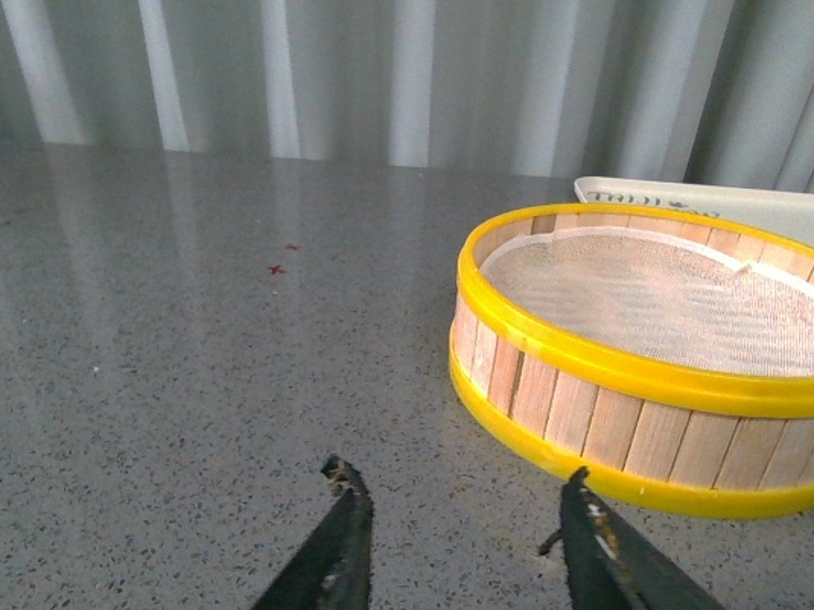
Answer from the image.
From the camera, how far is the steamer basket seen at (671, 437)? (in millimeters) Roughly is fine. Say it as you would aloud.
two hundred thirty-seven millimetres

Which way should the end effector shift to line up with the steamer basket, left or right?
right

